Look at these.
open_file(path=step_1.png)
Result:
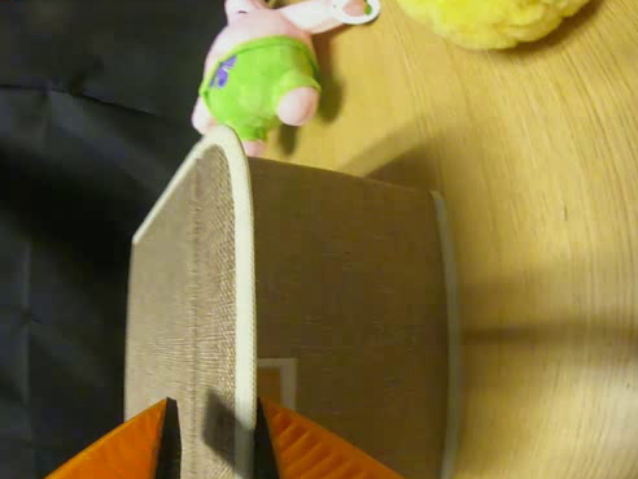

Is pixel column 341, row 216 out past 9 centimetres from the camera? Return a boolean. True
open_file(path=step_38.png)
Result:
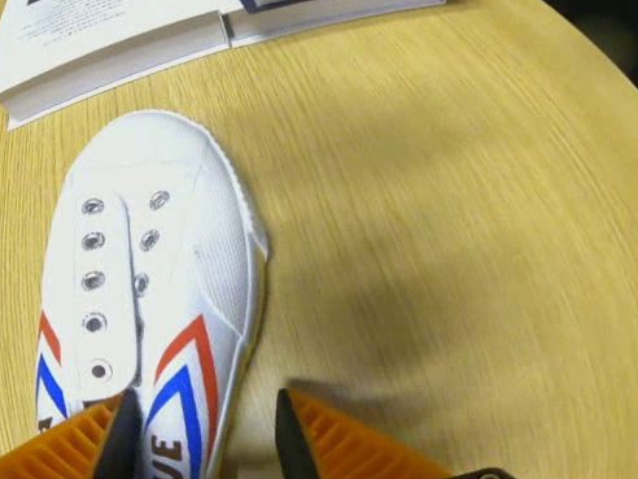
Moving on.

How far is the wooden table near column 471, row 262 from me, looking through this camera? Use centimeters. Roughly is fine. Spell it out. Twenty centimetres.
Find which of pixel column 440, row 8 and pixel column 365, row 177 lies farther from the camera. Pixel column 440, row 8.
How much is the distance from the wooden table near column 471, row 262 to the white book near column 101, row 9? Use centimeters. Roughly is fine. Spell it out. Twenty-nine centimetres.
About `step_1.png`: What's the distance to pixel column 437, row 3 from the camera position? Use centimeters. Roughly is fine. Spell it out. Twenty-one centimetres.
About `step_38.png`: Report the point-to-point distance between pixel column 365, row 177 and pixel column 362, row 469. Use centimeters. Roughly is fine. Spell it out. Fifteen centimetres.
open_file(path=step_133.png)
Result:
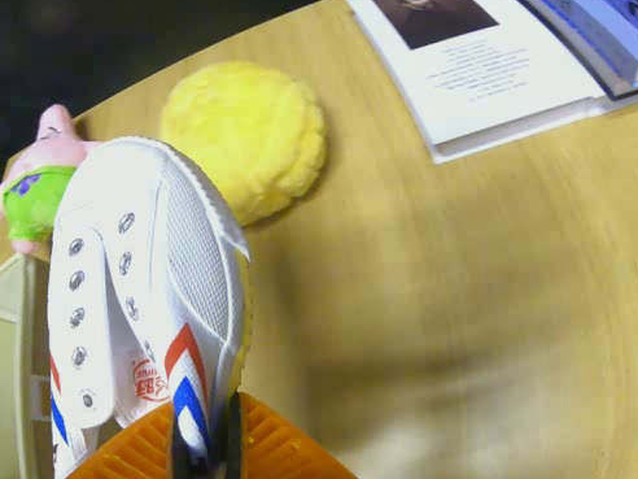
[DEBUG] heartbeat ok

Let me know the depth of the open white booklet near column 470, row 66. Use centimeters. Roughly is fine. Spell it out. Thirty-seven centimetres.
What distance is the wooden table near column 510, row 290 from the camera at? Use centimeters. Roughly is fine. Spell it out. Thirty-three centimetres.
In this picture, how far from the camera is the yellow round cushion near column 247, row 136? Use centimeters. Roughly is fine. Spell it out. Thirty-seven centimetres.
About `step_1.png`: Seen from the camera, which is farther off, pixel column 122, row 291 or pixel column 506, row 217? Pixel column 122, row 291.
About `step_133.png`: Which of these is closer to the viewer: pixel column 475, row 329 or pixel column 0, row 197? Pixel column 475, row 329.
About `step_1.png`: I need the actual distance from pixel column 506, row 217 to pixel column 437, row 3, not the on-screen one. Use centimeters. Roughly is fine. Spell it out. Fifteen centimetres.
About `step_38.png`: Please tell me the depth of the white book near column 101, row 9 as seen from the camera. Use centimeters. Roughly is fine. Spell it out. Twenty-two centimetres.
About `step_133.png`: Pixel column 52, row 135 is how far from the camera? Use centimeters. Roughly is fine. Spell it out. Fifty-six centimetres.
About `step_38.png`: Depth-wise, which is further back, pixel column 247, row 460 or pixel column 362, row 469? Pixel column 247, row 460.
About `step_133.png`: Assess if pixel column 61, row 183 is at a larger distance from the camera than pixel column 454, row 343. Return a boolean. True
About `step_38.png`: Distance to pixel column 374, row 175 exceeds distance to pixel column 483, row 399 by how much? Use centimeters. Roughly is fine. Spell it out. Three centimetres.
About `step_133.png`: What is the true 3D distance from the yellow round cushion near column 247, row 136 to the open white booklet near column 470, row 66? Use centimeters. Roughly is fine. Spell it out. Twenty-three centimetres.
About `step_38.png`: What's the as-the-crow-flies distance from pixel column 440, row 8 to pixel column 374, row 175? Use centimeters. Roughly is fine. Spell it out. Seventeen centimetres.
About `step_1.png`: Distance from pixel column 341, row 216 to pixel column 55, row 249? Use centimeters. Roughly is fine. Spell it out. Eighty-five centimetres.
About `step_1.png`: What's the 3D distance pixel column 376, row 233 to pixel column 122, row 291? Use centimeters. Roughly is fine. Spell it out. Eighty-one centimetres.
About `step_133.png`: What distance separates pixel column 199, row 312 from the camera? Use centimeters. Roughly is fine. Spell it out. Thirteen centimetres.
